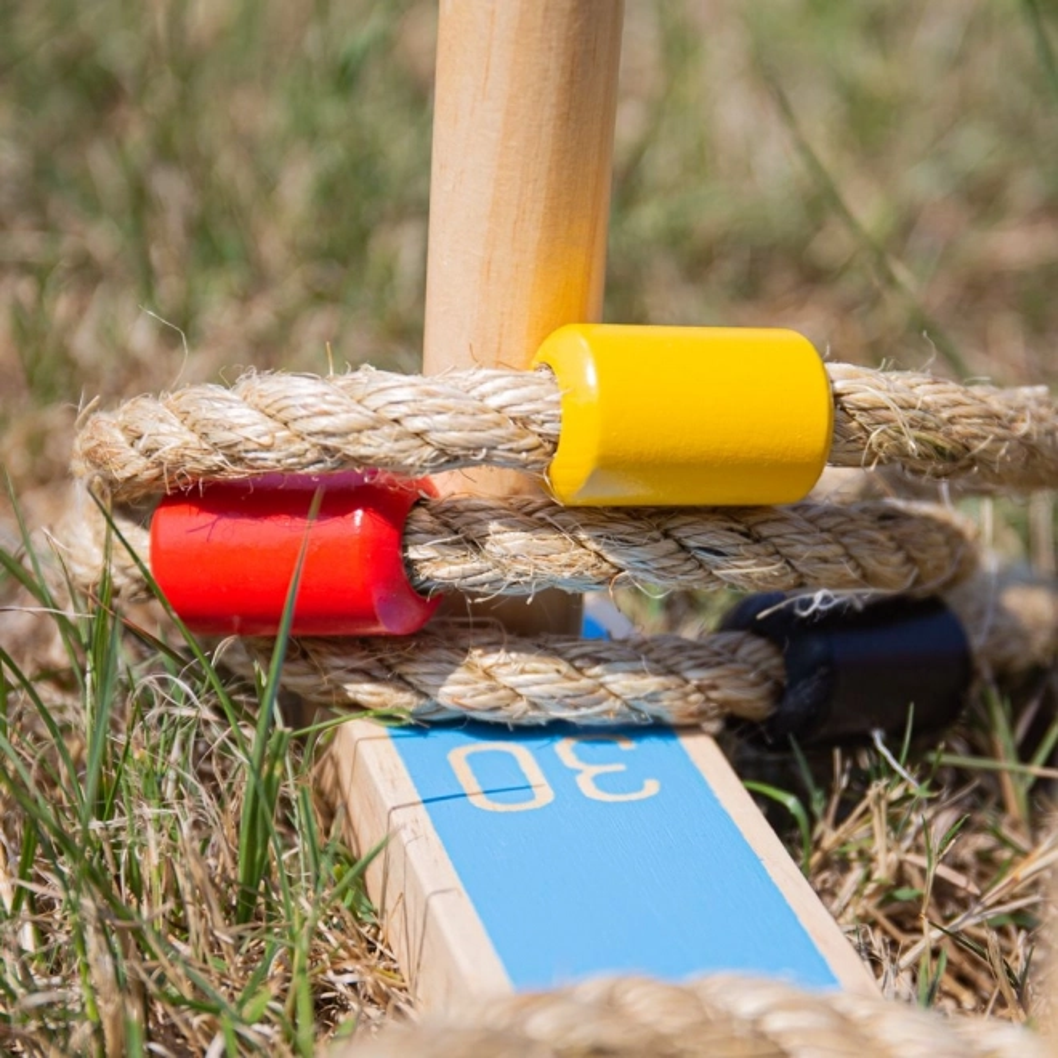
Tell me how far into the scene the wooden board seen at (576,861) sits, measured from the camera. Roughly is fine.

About 276mm

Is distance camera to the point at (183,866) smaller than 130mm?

No

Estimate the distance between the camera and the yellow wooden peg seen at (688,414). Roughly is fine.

About 279mm

